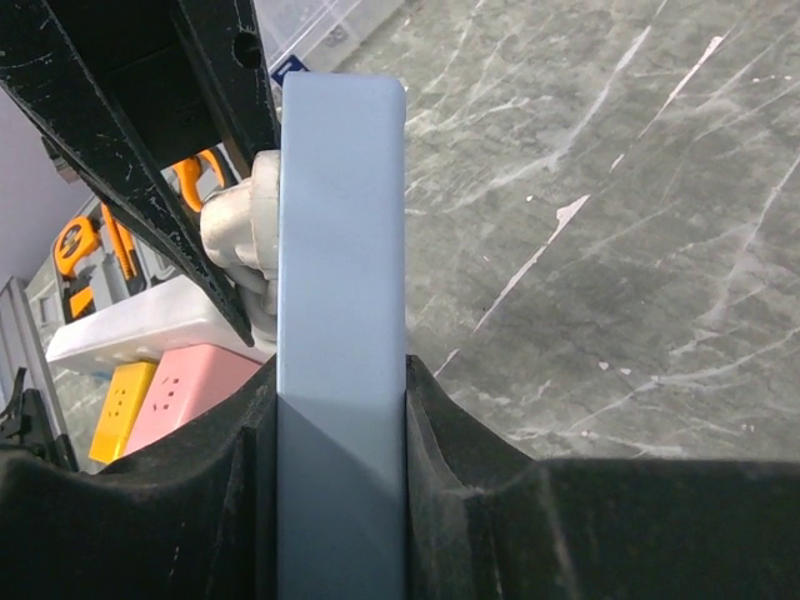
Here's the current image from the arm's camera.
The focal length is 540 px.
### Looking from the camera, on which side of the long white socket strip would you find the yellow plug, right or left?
Left

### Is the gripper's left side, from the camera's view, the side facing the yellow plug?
Yes

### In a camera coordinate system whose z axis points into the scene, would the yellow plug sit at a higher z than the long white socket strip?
Yes

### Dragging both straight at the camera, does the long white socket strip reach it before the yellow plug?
Yes

